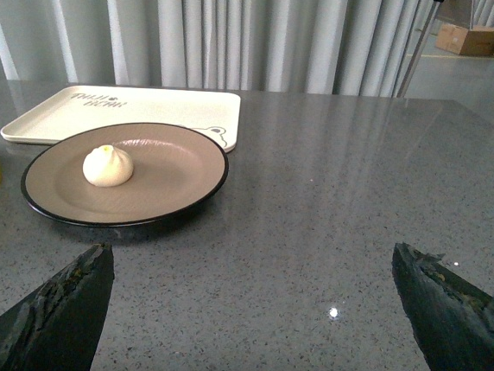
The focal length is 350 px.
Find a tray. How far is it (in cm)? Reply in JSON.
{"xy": [78, 110], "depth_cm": 65.7}
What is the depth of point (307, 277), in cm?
31.1
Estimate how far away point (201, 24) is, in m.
0.72
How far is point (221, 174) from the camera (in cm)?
37.3
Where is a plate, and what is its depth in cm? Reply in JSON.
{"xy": [180, 166], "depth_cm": 42.8}
